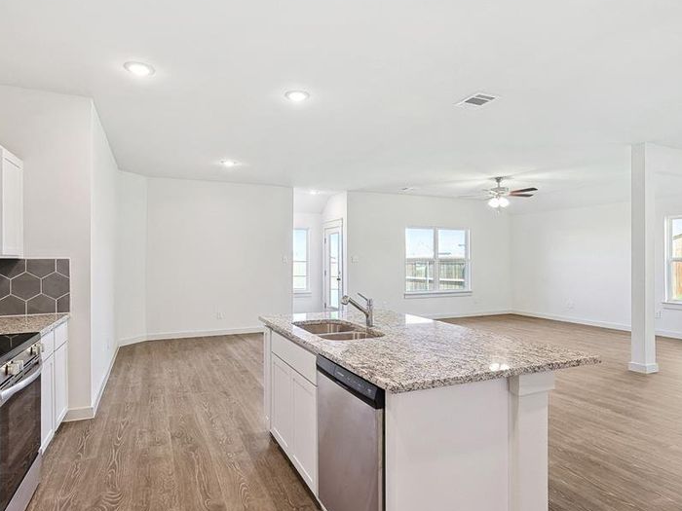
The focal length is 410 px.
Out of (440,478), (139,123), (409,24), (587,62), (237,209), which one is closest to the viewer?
(440,478)

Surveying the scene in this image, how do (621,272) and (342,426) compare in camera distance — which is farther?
(621,272)

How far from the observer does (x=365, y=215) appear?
8.31 metres

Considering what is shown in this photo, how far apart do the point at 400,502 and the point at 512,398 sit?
0.64 metres

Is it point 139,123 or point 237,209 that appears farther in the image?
point 237,209

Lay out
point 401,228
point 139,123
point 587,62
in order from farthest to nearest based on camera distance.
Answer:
point 401,228 > point 139,123 > point 587,62

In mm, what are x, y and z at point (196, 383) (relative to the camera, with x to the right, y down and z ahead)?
(-1559, 1369, 4251)

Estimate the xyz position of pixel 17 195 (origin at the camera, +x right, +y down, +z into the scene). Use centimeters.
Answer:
(-240, -45, 289)

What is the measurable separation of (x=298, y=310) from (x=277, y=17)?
795 cm

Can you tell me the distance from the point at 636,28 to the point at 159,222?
20.1 feet

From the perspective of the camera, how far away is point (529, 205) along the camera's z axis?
895 cm

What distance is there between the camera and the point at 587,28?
94.9 inches

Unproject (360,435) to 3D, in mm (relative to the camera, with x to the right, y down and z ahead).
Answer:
(78, 737, 1650)

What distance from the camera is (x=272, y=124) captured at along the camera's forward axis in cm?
400

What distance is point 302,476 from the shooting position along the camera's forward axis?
233cm

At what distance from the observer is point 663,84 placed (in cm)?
321

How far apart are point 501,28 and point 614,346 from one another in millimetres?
5713

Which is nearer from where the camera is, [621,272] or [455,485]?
[455,485]

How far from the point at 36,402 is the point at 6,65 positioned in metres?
2.26

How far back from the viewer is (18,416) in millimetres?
1858

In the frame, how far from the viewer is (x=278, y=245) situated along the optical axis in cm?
725

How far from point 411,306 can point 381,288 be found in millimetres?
809

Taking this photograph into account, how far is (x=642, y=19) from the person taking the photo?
235 centimetres
